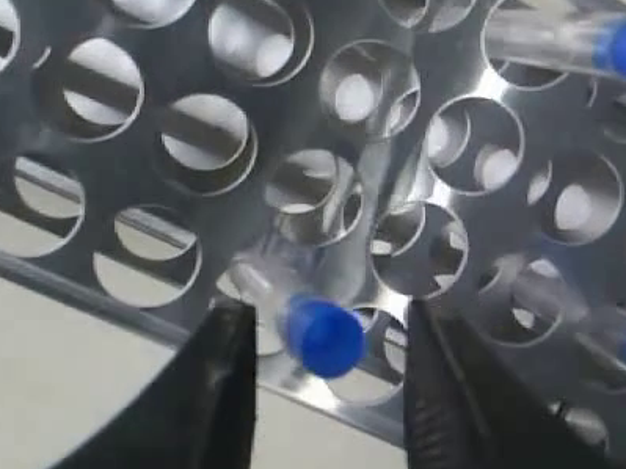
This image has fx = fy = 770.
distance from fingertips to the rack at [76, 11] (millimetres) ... 83
